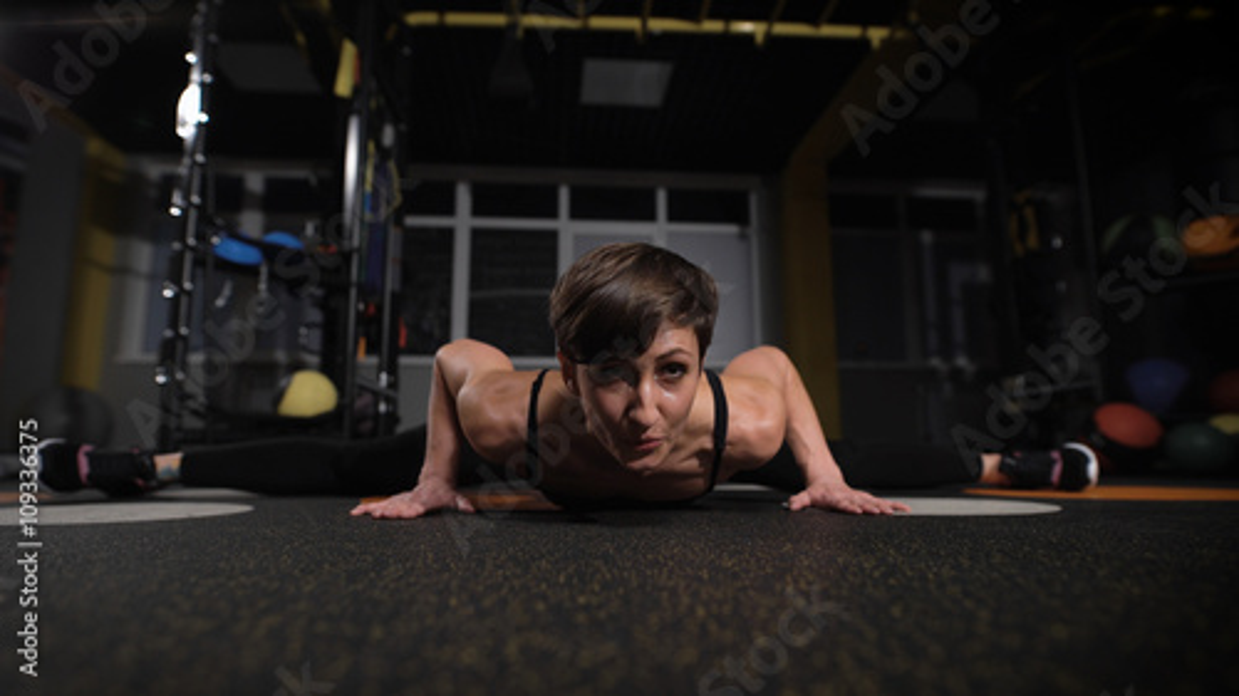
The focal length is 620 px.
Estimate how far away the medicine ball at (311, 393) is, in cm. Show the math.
Edges: (279, 401), (338, 401)
Physical size: about 34.5 cm
Size in pixels = 338 - 279 = 59 px
Depth = focal length * physical size / size in pixels = 620 * 34.5 / 59 = 362.5 cm
